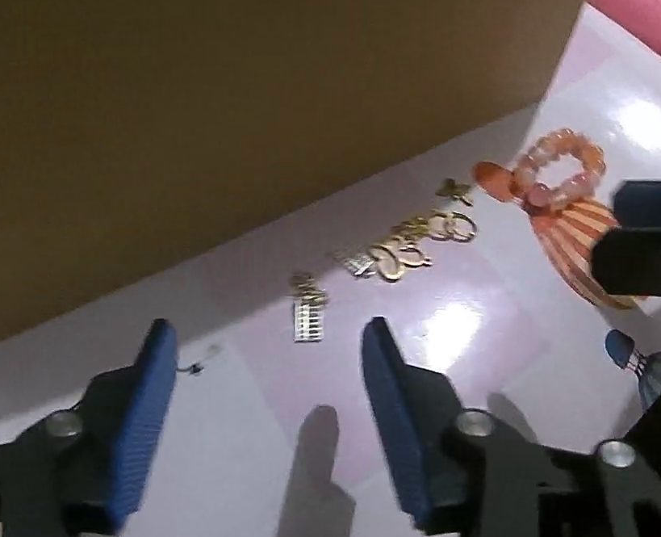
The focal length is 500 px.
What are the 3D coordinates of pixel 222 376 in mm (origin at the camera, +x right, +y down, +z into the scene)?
(-32, 33, 144)

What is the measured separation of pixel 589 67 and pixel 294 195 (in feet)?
0.701

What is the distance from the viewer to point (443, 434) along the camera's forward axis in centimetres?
8.2

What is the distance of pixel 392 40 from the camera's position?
0.135 meters

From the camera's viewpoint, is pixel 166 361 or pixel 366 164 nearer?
pixel 166 361

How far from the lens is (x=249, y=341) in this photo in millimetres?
152

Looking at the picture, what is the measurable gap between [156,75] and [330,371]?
0.098m

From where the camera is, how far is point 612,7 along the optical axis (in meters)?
0.303

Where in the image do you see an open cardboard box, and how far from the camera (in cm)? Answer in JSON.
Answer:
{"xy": [186, 83], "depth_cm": 10.4}

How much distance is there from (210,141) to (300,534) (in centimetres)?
10.9

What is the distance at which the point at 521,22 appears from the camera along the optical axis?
0.559ft

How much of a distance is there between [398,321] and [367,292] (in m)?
0.014

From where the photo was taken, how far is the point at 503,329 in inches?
6.50

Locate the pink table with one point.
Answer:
(21, 416)

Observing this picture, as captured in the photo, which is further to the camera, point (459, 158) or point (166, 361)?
point (459, 158)

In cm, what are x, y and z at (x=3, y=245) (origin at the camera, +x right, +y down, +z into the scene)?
(-8.4, -0.4, 10.8)

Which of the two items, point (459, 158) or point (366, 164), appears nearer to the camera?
point (366, 164)

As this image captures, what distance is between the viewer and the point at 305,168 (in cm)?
16.2

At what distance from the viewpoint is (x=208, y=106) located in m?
0.114

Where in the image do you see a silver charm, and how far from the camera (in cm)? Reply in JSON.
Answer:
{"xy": [308, 317], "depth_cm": 15.9}
